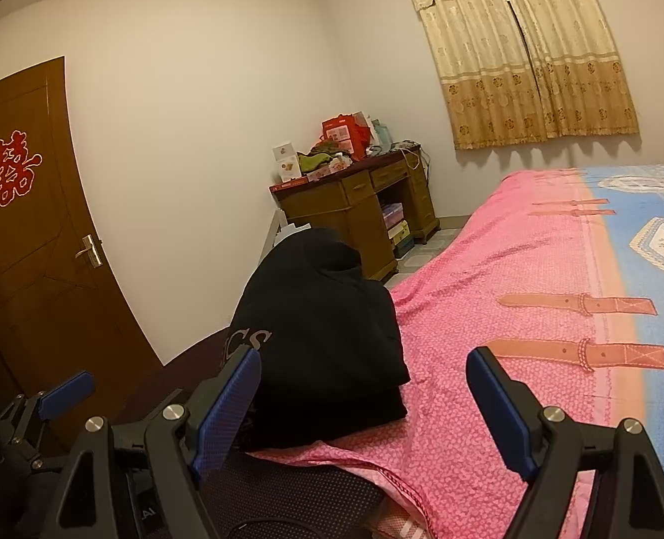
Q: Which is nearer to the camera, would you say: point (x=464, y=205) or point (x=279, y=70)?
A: point (x=279, y=70)
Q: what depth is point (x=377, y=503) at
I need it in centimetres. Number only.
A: 20.9
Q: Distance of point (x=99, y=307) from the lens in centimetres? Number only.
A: 99.8
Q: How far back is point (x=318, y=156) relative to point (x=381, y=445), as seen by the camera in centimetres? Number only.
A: 159.8
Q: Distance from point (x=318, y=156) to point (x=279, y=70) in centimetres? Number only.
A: 79.8
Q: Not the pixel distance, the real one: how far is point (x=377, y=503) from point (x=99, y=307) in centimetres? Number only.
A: 127.5
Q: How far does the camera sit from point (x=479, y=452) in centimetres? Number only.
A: 21.9
